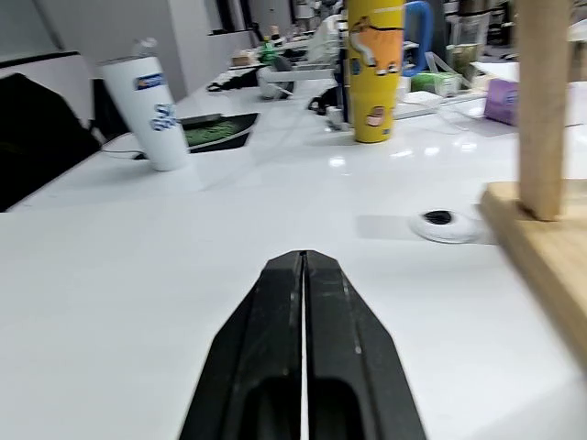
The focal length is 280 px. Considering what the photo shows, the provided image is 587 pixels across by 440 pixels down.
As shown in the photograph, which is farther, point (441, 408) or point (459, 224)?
point (459, 224)

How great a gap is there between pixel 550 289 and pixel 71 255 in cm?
44.1

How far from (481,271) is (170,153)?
19.02 inches

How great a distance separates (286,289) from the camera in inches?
2.88

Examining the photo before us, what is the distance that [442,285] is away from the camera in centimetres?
21.1

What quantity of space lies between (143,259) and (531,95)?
352 mm

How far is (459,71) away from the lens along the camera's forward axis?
0.64 m

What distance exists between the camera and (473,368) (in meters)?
0.16

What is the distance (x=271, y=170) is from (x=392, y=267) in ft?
0.90

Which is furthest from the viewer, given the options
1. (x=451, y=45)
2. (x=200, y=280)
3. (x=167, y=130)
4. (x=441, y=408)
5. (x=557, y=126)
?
(x=451, y=45)

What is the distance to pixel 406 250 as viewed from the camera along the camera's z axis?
0.811 feet

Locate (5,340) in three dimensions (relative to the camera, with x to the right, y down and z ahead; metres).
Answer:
(-0.241, 0.082, 0.223)

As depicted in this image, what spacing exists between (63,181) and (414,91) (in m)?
0.75

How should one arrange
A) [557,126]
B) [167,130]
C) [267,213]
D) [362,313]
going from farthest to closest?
[167,130] > [267,213] > [557,126] > [362,313]

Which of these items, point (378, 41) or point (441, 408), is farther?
point (378, 41)

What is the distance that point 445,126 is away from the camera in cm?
49.3

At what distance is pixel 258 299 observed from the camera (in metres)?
0.07

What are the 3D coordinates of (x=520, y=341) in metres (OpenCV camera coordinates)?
(0.132, 0.060, 0.167)

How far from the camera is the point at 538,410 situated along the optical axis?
0.14 m

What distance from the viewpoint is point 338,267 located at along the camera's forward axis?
0.08 meters

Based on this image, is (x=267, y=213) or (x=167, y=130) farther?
(x=167, y=130)

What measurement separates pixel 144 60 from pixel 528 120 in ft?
1.56

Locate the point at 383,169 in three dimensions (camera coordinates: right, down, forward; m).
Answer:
(0.118, -0.100, 0.390)
